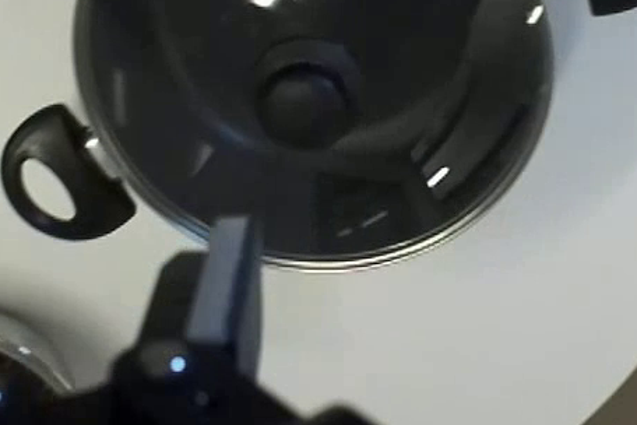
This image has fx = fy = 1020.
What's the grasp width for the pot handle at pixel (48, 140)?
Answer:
2.2 inches
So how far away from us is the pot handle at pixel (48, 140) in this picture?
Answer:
22.5 inches
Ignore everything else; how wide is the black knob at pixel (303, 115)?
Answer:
1.8 inches
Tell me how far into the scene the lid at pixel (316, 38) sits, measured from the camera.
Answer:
20.2 inches
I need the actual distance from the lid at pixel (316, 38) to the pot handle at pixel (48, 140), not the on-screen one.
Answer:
6.7 inches
